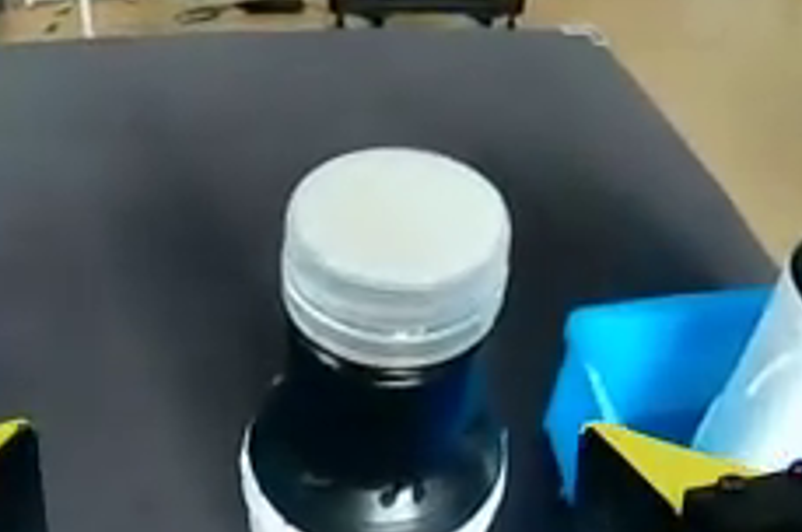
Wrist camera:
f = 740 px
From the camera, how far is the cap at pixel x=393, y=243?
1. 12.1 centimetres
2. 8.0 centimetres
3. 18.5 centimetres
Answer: 1.
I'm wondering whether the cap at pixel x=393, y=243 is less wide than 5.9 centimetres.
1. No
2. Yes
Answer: 2.
